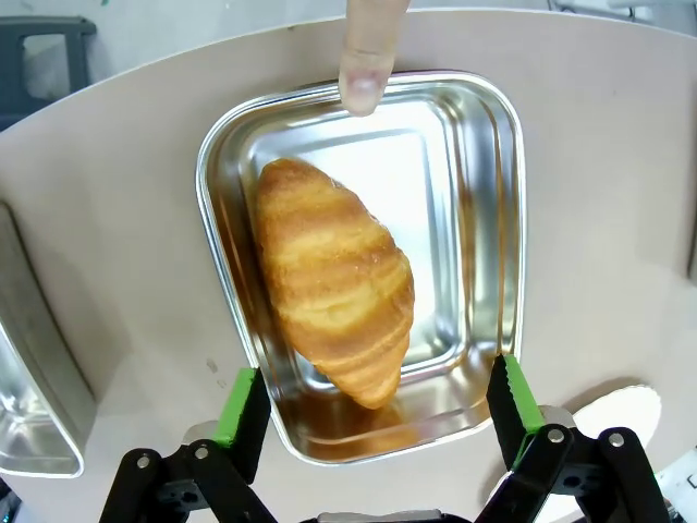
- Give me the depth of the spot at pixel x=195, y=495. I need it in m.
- 0.091 metres
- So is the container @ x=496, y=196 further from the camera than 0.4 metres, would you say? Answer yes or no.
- No
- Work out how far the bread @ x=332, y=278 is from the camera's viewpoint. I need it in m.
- 0.167 metres
